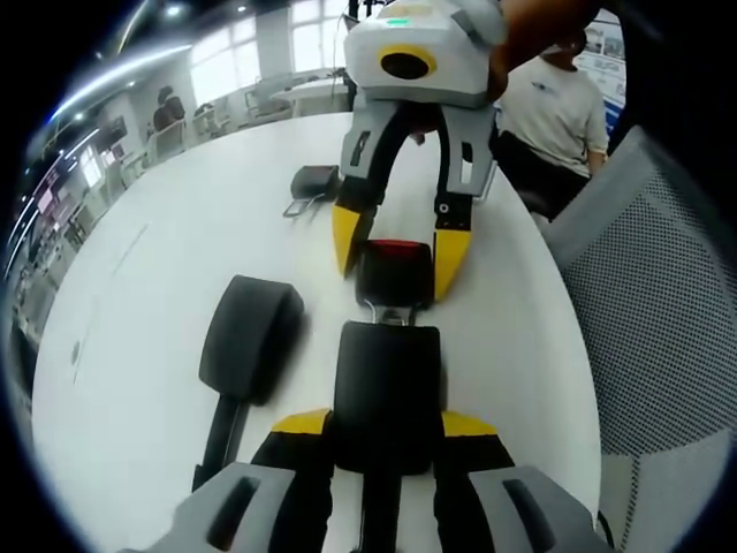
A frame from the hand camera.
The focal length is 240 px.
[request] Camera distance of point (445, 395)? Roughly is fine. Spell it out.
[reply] Thirteen centimetres.
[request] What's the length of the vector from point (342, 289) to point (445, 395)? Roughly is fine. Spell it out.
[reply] Ten centimetres.
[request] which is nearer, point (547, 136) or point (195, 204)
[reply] Point (195, 204).
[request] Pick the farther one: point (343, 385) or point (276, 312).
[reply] Point (276, 312).
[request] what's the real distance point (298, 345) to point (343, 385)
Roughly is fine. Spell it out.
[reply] Five centimetres.
